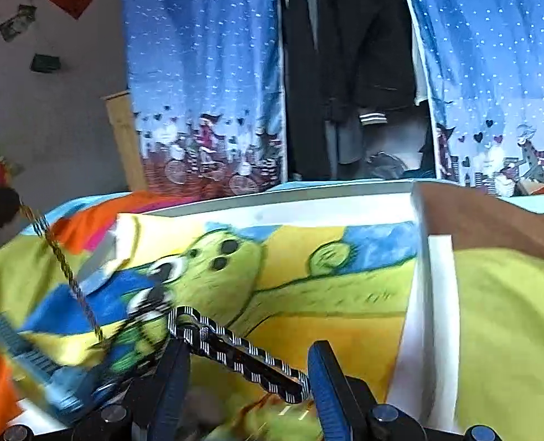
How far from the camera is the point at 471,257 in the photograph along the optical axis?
0.229 meters

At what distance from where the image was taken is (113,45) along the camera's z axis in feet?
6.806

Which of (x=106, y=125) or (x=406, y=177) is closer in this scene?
(x=406, y=177)

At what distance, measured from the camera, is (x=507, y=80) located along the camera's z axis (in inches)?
25.37

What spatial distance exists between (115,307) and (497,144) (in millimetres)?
892

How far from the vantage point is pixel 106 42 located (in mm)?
2026

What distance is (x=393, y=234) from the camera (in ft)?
0.859

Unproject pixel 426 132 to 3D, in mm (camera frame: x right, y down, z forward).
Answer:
(511, -303, 1025)

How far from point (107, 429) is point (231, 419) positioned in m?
0.140

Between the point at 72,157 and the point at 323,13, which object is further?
the point at 72,157

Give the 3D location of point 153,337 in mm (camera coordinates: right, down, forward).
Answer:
(-101, 98, 263)

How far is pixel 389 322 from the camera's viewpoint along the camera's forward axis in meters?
0.205

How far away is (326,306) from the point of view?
233 mm

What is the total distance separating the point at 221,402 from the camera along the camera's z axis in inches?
7.63

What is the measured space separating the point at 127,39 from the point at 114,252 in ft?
3.368

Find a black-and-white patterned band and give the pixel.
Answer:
(241, 353)

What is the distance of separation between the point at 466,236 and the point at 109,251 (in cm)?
38.0

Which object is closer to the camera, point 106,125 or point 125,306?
point 125,306
